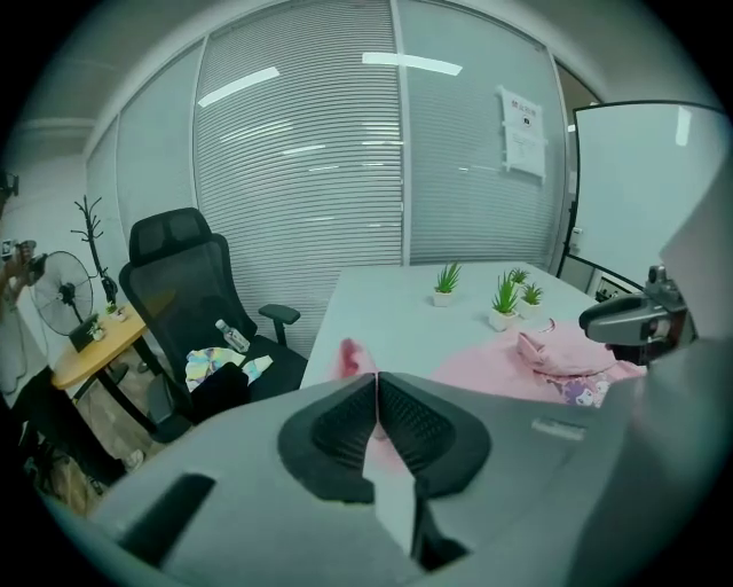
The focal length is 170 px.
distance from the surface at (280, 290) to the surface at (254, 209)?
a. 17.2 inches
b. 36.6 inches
a
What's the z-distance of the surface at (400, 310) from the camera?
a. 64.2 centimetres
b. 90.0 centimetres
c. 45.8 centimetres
c
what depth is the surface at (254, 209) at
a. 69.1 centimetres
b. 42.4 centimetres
a
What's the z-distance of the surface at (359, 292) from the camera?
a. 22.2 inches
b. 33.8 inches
a
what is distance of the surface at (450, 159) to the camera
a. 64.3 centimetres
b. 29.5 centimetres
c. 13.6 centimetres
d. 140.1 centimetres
a
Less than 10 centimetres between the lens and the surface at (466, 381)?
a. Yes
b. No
b
